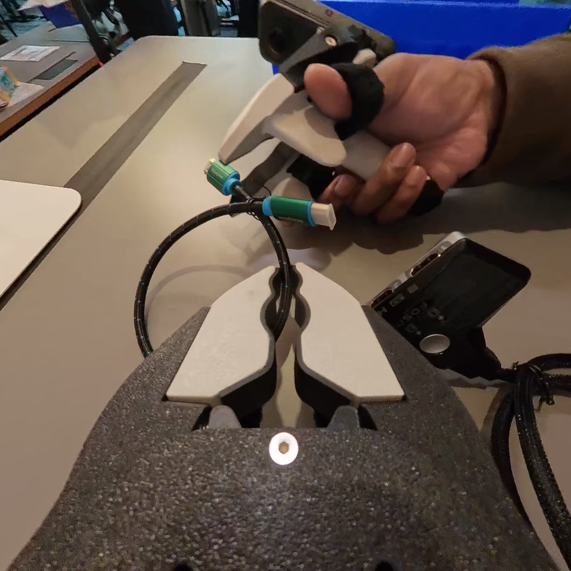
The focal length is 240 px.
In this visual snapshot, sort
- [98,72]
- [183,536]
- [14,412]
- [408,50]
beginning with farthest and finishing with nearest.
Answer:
[98,72] > [408,50] > [14,412] > [183,536]

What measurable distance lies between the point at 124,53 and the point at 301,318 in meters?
0.654

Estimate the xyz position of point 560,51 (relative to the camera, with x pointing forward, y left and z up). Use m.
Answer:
(0.153, -0.176, 0.149)

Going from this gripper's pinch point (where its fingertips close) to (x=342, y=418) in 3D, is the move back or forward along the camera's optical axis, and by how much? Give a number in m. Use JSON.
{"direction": "back", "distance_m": 0.086}

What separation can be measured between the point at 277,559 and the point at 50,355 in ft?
0.719

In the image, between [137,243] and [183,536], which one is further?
[137,243]

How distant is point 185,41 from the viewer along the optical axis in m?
0.474

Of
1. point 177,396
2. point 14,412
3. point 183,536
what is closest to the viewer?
point 183,536

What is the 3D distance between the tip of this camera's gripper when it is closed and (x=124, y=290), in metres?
0.145

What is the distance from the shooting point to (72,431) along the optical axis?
15.0cm

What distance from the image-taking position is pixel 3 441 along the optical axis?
0.489ft

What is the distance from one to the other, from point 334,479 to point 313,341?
0.039 m

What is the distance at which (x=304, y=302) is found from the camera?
0.097 meters

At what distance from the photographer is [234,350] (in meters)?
0.077

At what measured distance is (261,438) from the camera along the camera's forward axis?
0.168 ft

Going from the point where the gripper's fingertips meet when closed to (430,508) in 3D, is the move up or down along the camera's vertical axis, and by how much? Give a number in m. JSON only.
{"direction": "down", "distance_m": 0.049}

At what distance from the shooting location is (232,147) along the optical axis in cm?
13.0

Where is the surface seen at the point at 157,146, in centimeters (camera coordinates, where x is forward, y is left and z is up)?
(30.1, 16.0, 17.5)

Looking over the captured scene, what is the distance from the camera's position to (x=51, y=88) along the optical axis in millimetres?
1245

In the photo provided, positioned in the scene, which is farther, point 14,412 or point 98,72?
point 98,72

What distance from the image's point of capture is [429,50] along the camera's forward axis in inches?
9.44

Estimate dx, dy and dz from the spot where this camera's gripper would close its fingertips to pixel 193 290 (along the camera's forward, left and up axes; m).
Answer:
(0.053, 0.075, -0.014)

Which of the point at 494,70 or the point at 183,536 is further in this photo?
the point at 494,70

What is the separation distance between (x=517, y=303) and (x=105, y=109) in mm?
543

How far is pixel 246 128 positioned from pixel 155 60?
493 millimetres

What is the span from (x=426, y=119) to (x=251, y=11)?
190.7cm

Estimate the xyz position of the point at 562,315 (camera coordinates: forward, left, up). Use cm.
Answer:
(17.5, -20.2, -2.2)
